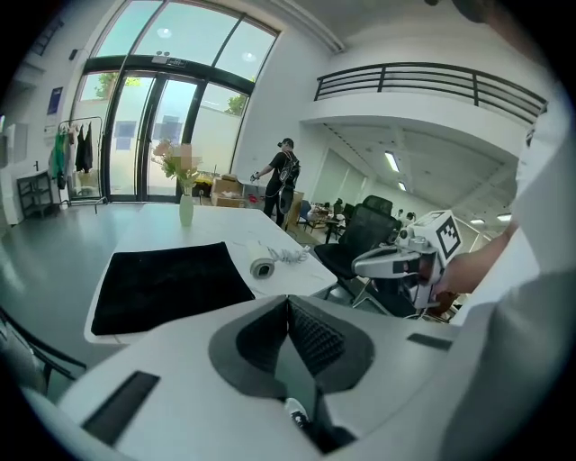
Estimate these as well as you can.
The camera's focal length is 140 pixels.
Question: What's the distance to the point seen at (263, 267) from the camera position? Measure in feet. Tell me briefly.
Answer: Somewhere near 1.2 ft.

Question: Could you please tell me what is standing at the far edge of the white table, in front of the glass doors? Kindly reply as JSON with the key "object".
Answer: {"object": "vase of flowers"}

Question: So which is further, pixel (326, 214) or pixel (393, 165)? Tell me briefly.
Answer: Pixel (326, 214) is farther.

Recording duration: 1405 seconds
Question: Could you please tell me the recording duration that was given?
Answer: 1405 seconds

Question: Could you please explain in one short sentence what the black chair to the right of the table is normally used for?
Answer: It is normally used for sitting on.

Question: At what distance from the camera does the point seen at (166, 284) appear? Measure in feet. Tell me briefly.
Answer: Around 0.8 ft.

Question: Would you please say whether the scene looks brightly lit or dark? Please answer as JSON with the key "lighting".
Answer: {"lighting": "brightly lit"}

